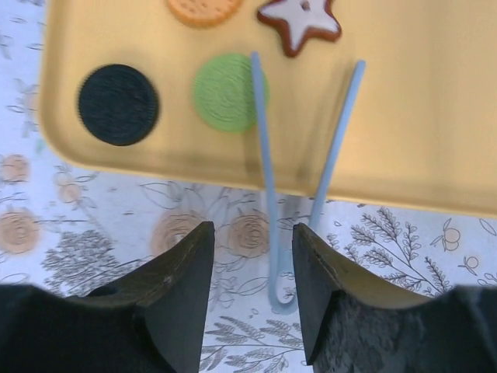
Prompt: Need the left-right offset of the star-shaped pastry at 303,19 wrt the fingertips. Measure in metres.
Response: 0.028 m right

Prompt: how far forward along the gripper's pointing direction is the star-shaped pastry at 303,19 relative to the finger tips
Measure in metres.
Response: 0.113 m

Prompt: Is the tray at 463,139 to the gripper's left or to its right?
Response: right

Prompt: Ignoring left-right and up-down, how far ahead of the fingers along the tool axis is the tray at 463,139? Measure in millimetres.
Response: 67 mm

